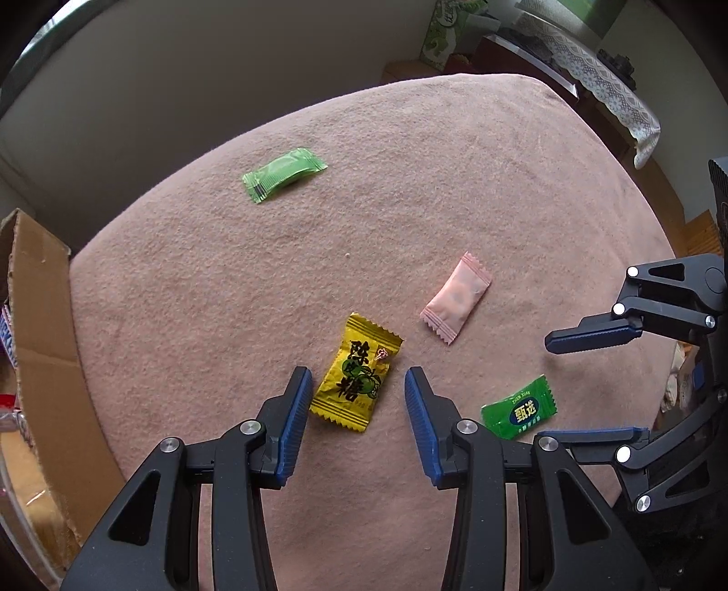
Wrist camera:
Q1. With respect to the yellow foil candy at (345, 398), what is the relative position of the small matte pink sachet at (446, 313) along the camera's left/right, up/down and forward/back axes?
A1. right 50 mm / up 37 mm / forward 20 mm

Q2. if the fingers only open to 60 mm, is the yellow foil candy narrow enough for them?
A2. yes

